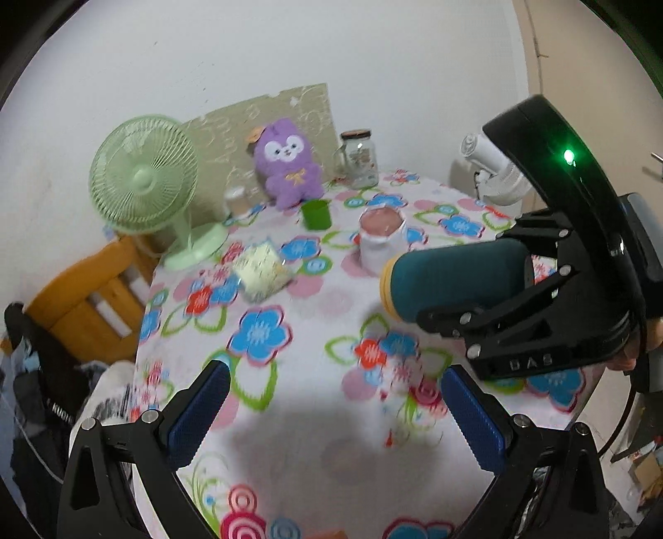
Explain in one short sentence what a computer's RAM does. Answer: RAM temporarily holds the data and programs a computer is currently using.
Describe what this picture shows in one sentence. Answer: Black robotic grippers reach over a table with a floral cloth, one of them holding a dark teal cylindrical object, with a green fan, a purple plush toy and a glass jar towards the back.
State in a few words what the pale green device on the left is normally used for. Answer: Blowing air to cool people
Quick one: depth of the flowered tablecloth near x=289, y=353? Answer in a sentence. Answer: The distance from the camera to the flowered tablecloth near x=289, y=353 is 276 millimetres.
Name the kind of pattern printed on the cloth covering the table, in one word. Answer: Floral
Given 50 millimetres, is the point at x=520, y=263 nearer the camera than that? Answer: No
